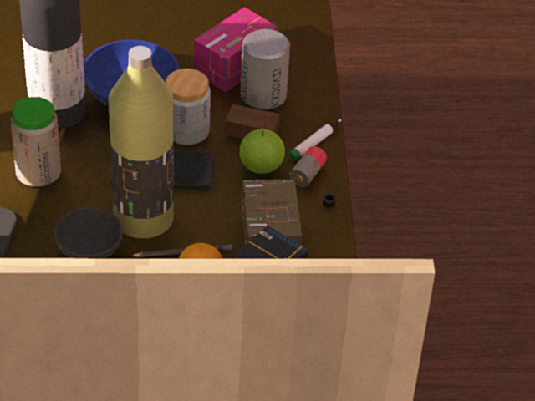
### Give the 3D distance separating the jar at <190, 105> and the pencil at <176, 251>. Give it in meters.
~0.24 m

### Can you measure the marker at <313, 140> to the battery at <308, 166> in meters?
~0.08 m

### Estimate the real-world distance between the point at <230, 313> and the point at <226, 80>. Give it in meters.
~0.88 m

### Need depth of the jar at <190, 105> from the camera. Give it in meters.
~2.32 m

